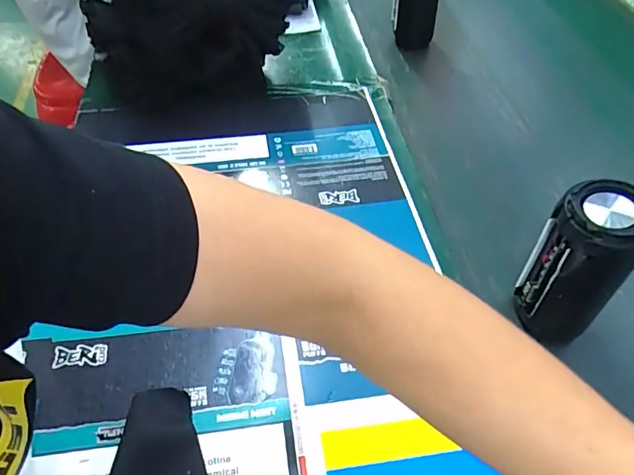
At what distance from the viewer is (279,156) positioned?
55.7cm

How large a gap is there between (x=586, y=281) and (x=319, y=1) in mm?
599

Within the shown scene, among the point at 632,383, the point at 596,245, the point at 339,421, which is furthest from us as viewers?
the point at 632,383

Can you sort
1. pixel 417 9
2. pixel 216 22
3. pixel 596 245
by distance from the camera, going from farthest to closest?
pixel 417 9, pixel 216 22, pixel 596 245

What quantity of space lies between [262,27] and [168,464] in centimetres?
44.4

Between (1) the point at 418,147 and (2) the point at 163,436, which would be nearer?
(2) the point at 163,436

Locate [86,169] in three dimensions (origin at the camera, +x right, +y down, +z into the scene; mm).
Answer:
(-80, -23, 162)

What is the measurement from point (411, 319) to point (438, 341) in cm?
1.7

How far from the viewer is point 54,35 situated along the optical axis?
0.915 metres

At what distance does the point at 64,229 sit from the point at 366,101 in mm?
496

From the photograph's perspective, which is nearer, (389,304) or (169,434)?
(389,304)

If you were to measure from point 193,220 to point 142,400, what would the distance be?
0.225 m

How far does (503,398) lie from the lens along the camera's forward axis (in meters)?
0.226

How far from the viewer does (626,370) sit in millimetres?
440

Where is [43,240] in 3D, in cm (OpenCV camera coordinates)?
(-9.3, 0.1, 15.9)

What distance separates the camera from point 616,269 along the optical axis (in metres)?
0.339

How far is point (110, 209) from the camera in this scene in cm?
16.9

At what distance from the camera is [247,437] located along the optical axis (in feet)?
1.149

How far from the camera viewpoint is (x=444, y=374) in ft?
0.765

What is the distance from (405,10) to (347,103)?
18.3cm

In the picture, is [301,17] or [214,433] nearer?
[214,433]

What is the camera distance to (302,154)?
54.7 cm

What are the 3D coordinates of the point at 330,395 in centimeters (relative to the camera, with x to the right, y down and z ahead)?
(1.0, 12.4, 37.3)
